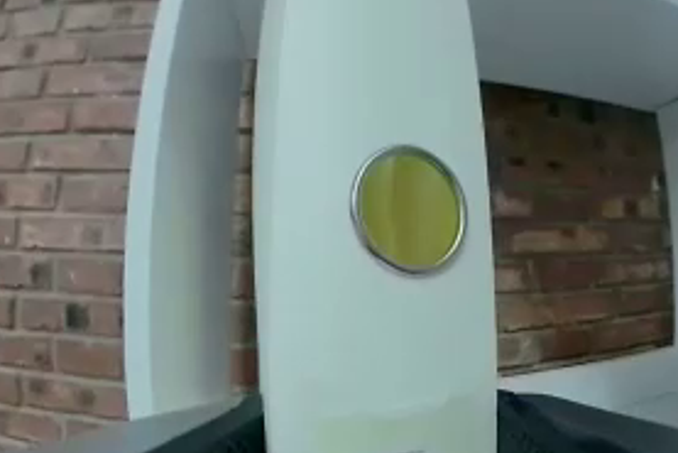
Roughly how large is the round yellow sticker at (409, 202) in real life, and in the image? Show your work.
Real size ≈ 2.9 cm
Edges: (409, 145), (409, 273)
Apparent size = 273 − 145 = 128 px
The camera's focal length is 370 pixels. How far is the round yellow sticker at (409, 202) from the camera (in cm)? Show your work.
Depth = focal length × real size / apparent size = 370 × 2.9 / 128 = 8.4 cm
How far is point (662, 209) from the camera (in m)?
0.624
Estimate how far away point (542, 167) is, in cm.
57.7
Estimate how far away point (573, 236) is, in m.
0.574
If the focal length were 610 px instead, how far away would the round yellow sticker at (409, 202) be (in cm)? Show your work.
Depth = focal length × real size / apparent size = 610 × 2.9 / 128 = 13.8 cm
